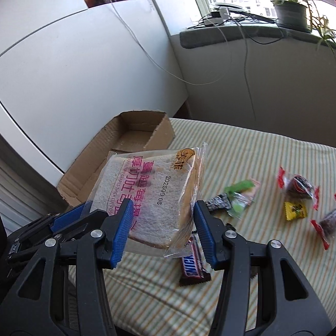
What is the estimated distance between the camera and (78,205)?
0.148 meters

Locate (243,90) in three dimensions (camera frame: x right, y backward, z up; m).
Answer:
(0.305, -0.530, 0.303)

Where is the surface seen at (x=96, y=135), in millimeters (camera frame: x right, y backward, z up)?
(-180, -366, 81)

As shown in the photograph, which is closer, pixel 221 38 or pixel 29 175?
pixel 29 175

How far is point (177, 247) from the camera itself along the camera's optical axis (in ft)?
0.341

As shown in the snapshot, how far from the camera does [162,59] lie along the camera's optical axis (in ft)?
1.660

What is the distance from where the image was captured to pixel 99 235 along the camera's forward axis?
72 mm

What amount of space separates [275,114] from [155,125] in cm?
50.7

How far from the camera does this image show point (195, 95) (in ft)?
2.254

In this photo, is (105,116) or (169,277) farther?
(105,116)

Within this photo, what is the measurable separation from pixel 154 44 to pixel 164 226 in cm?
59.8

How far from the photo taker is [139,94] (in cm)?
47.0

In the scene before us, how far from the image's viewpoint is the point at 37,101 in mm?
226

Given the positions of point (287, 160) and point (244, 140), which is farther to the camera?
point (244, 140)

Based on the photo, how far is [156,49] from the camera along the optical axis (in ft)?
1.527

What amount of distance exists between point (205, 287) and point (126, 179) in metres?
0.172
